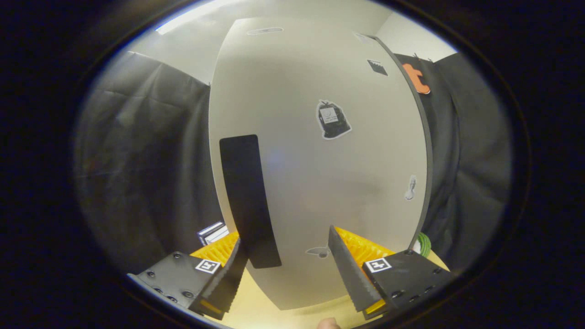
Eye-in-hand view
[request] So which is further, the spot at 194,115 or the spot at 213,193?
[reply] spot at 213,193
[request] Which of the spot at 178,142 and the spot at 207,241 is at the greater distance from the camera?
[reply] spot at 178,142
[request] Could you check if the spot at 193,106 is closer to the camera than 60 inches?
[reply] Yes
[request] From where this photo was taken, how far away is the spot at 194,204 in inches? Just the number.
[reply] 27.9
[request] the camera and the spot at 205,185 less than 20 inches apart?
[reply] No
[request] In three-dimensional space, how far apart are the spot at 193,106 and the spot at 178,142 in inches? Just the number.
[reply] 11.4
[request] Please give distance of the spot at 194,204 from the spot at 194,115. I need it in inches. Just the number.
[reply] 24.6
